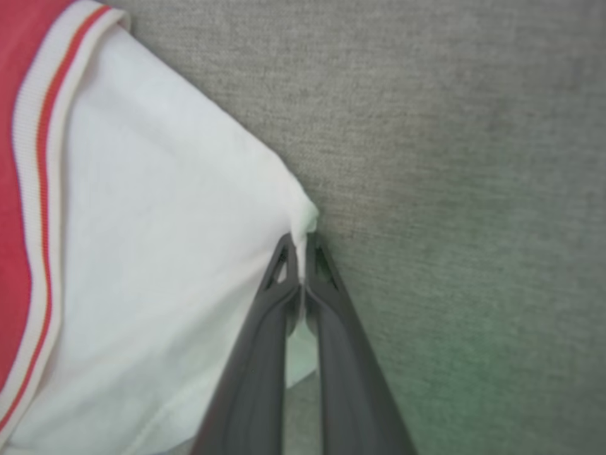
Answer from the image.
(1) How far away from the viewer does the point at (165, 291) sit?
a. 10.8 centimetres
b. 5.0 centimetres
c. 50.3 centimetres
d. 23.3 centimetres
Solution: a
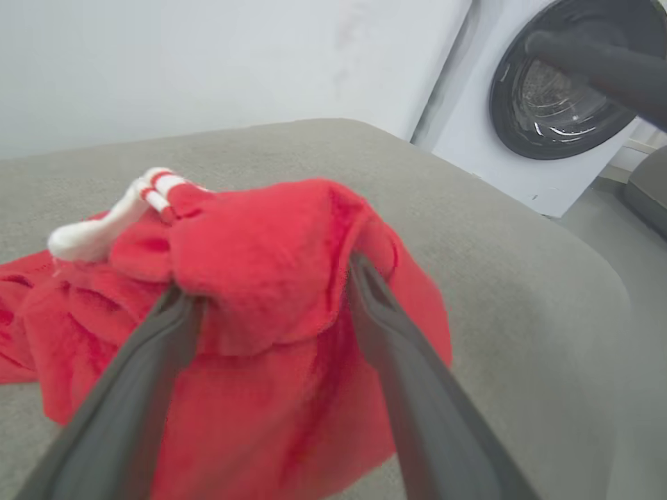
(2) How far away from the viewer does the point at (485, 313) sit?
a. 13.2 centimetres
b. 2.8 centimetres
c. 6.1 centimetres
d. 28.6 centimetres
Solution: d
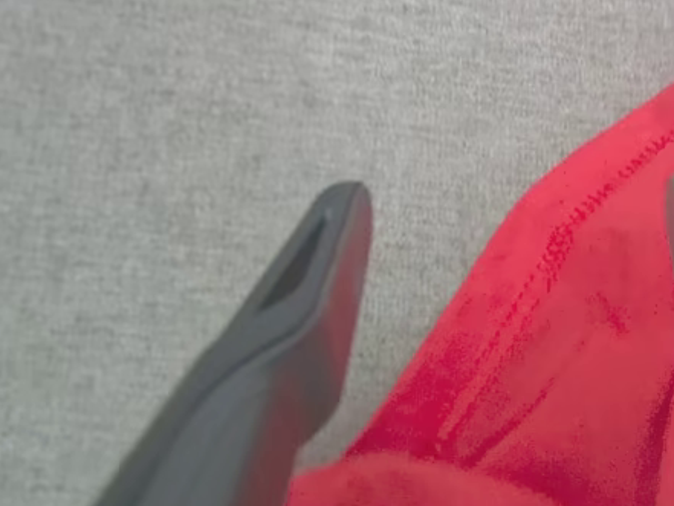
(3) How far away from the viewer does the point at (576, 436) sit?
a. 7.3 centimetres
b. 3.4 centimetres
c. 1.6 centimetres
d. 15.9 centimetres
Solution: d
